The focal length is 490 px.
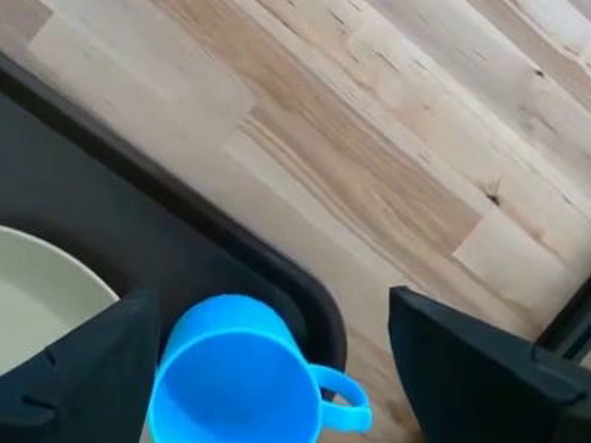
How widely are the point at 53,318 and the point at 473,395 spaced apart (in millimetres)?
293

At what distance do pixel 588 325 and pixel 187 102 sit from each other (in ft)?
1.02

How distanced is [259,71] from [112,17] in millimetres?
101

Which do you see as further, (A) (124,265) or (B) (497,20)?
(B) (497,20)

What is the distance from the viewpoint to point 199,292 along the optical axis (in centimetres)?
32.0

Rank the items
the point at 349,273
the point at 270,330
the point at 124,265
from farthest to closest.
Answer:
the point at 349,273 > the point at 124,265 > the point at 270,330

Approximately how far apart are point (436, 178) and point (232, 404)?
0.667 feet

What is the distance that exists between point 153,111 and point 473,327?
0.883 feet

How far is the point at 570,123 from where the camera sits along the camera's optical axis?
36.0cm

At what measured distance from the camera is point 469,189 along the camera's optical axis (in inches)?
13.83

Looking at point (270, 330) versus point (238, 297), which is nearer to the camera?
point (270, 330)

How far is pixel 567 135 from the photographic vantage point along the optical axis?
1.183ft

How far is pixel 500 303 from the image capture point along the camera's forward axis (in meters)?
0.36

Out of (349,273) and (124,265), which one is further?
(349,273)

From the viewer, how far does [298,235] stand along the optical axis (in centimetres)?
33.3

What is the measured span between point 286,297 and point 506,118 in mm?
194

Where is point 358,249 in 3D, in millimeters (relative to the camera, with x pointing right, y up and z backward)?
(42, -19, -341)

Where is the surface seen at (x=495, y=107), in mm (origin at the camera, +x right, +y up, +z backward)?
(135, 78, -350)

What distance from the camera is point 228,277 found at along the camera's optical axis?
32.2 cm

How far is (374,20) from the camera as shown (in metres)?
0.33

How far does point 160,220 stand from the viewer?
0.31 m

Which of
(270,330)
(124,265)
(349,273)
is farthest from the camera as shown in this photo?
(349,273)

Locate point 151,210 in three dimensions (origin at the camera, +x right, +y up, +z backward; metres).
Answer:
(-0.094, 0.007, -0.310)
